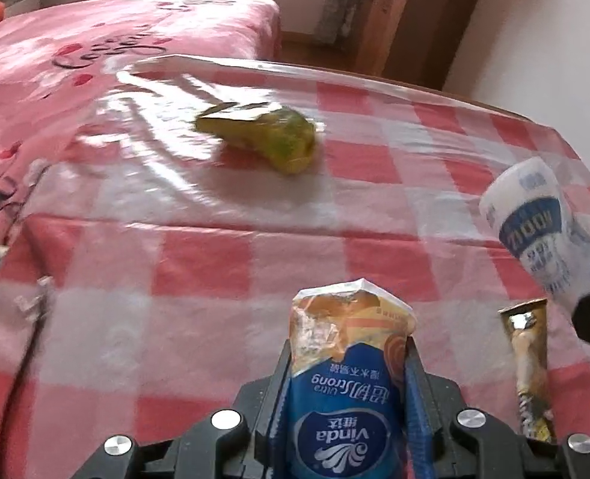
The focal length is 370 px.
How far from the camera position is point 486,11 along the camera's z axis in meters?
1.130

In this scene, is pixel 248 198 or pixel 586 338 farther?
pixel 248 198

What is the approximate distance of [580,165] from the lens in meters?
0.384

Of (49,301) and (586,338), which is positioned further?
(49,301)

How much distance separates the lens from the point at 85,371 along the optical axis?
0.503 ft

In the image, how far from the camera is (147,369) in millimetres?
161

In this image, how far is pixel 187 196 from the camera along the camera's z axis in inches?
9.55

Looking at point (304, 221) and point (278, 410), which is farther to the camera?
point (304, 221)

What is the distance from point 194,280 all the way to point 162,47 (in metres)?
0.704

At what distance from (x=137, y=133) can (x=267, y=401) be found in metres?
0.268

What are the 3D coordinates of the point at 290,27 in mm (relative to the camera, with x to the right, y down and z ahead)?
(-77, -1478, 2275)

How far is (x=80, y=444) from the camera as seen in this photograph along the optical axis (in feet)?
0.422

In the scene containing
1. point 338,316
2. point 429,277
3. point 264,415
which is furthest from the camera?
point 429,277

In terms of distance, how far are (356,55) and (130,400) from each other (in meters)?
2.126

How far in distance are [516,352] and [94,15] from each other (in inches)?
57.99

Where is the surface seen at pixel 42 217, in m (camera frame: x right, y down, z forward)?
(-0.176, -0.017, 0.211)

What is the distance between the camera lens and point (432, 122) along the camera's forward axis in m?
0.376

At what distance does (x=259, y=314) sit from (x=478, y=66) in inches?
57.25

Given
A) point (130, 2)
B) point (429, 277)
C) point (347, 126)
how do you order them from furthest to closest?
1. point (130, 2)
2. point (347, 126)
3. point (429, 277)

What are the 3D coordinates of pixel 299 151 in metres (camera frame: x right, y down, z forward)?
(0.002, -0.066, 0.270)

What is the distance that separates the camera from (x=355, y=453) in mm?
82

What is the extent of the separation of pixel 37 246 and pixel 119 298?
77 mm

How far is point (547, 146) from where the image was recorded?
39.1 cm
